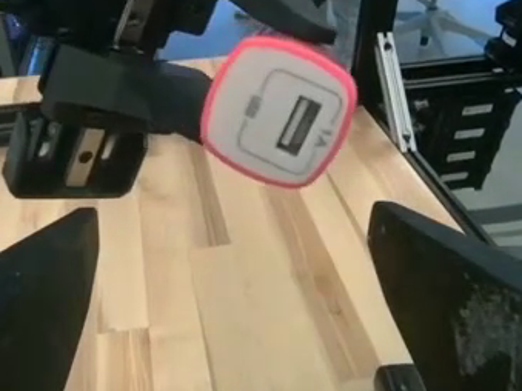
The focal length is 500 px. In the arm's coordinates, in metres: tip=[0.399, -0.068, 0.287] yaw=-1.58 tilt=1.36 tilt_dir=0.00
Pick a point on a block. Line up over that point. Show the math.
Block: at (279, 113)
Going straight down, the gripper lands at: (240, 222)
Offset right in the image ≈ 0.008 m
Offset up in the image ≈ 0.005 m
Image right, in the arm's axes = (cos(yaw), sin(yaw)) = (cos(-1.58), sin(-1.58)) = (-0.009, -1.000)
Image up, in the arm's axes = (-sin(yaw), cos(yaw)) = (1.000, -0.009)
Move = offset right * image right + offset up * image up = 0.008 * (-0.009, -1.000) + 0.005 * (1.000, -0.009) = (0.005, -0.008) m
Target = tip + move = (0.399, -0.068) + (0.005, -0.008) = (0.404, -0.076) m
Length of the move = sqrt(0.005^2 + (-0.008)^2) = 0.009 m
Lined up before the move (within 0.02 m)? 0.009 < 0.02, so yes
